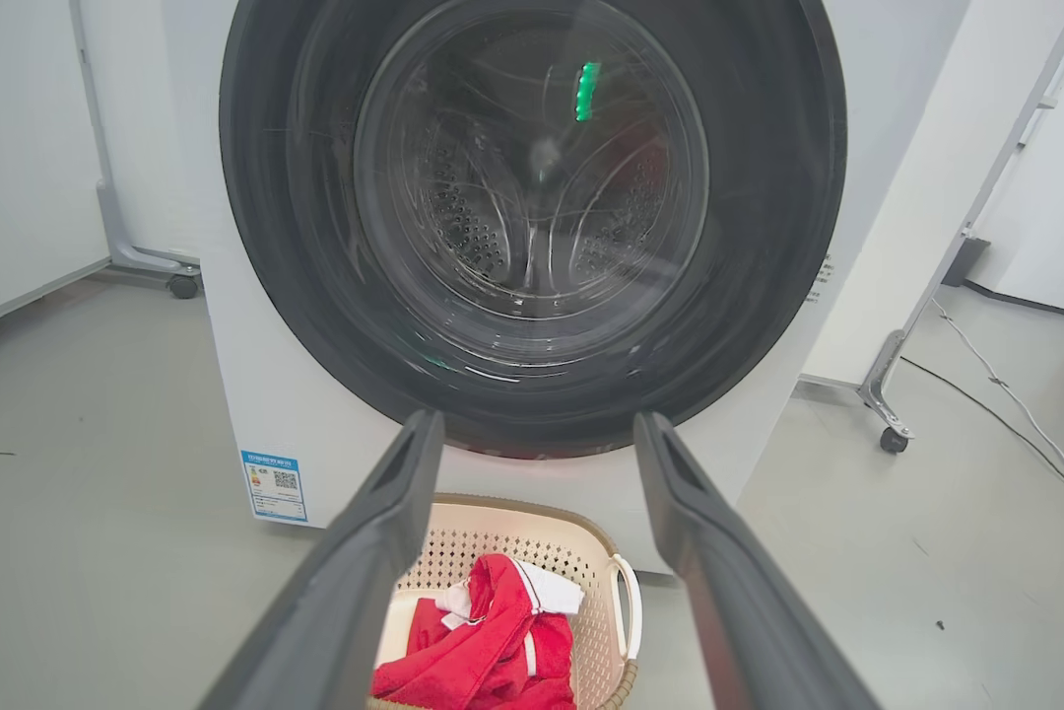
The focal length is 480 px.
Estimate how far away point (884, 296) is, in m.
1.016
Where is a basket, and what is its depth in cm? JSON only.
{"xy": [479, 526], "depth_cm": 53.0}
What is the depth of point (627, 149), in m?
0.395
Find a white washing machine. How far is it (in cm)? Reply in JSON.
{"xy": [518, 183], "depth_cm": 43.1}
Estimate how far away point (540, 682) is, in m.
0.429
